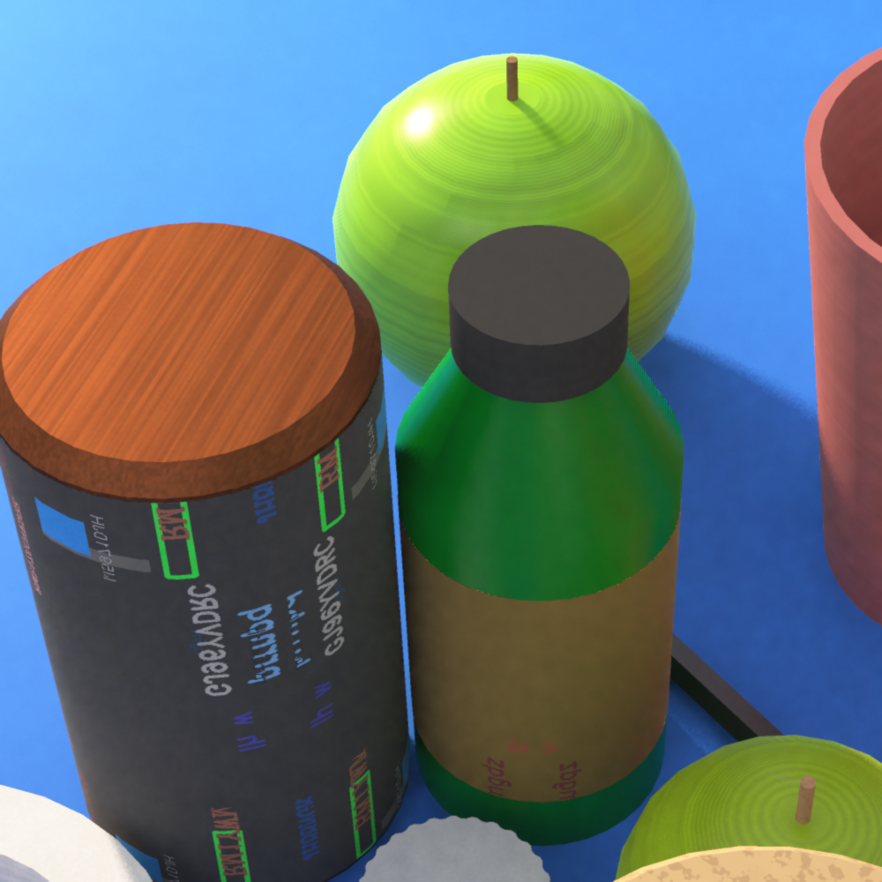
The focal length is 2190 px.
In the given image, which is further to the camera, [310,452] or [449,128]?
[449,128]

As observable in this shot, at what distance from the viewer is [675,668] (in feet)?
1.495

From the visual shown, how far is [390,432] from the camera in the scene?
0.515 m

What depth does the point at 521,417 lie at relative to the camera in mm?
364

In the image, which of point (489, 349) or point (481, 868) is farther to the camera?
point (481, 868)

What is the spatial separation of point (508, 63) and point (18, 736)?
0.577 feet

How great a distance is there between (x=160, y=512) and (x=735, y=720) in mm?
153

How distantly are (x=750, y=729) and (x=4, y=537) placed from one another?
0.173 m

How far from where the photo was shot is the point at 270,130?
59.9 centimetres

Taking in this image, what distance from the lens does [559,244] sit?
369 mm

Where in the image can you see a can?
(213, 547)

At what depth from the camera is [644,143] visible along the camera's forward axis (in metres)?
0.481

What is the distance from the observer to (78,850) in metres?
0.407

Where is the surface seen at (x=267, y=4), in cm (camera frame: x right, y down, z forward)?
(-5.1, -12.7, 64.1)

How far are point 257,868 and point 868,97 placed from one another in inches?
7.53

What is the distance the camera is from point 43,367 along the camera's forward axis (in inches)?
14.01

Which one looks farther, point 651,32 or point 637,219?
point 651,32

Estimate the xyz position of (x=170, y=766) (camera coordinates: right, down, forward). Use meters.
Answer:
(-0.048, 0.058, 0.391)
